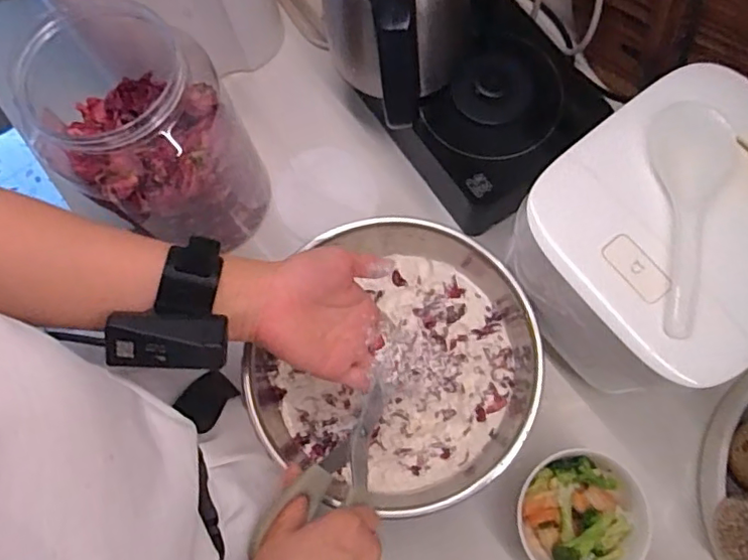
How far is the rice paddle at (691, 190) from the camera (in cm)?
42.6
